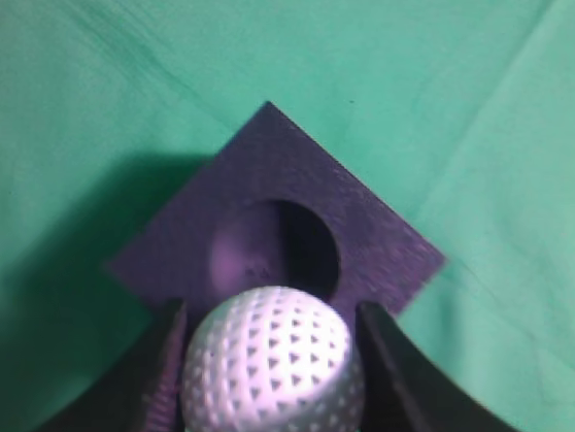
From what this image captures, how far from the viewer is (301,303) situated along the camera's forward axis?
10.7 centimetres

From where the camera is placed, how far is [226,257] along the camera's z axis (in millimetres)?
171

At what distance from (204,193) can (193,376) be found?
0.083m

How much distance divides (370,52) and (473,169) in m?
0.081

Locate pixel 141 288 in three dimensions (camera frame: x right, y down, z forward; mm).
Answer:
(-49, 24, 169)

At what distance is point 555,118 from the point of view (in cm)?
26.0

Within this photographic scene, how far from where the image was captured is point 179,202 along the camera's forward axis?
0.567 ft

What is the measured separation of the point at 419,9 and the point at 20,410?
0.285m

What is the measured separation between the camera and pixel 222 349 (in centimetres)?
9.9

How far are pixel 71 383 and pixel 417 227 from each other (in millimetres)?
184

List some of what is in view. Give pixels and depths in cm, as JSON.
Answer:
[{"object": "ball", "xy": [274, 375], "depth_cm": 9.6}]

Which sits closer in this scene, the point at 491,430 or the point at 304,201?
the point at 491,430

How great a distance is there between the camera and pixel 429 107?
0.862ft

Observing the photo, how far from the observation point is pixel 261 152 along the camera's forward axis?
17.4cm

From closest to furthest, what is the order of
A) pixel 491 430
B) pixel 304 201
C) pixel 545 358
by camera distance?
1. pixel 491 430
2. pixel 304 201
3. pixel 545 358

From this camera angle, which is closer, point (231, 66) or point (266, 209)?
point (266, 209)

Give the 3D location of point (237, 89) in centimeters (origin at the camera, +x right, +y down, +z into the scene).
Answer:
(-2.7, -6.7, 26.6)

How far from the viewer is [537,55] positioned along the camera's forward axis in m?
0.265
